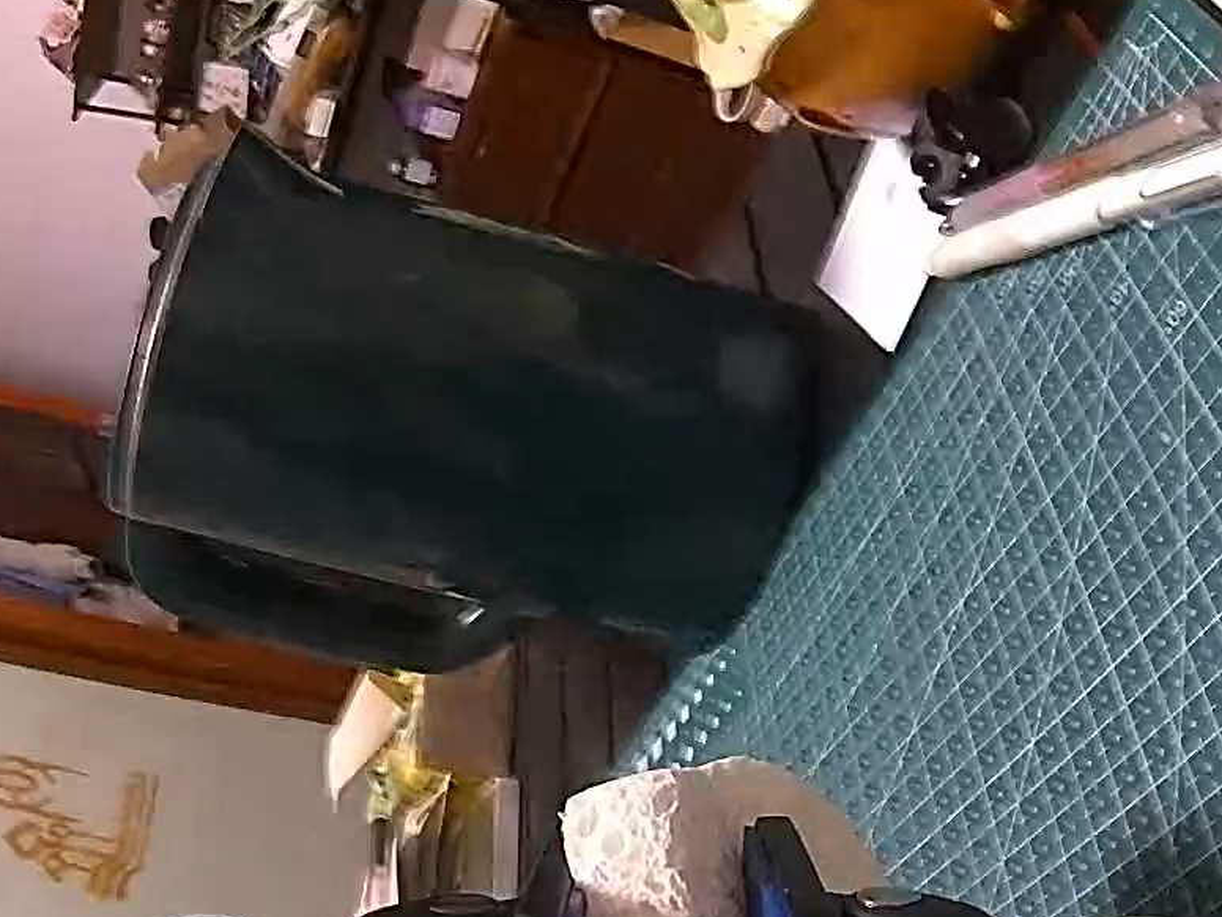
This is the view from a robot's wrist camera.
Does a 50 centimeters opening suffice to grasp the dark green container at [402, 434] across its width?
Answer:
Yep
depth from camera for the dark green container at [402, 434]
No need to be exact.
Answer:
Approximately 38 centimeters
